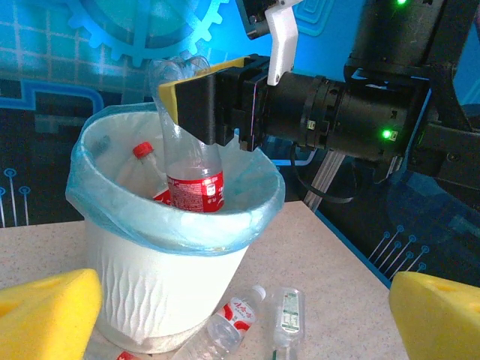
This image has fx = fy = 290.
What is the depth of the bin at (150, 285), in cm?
35.7
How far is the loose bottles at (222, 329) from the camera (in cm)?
44.2
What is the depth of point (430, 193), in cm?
69.1
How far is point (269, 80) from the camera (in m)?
0.229
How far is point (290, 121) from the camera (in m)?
0.234
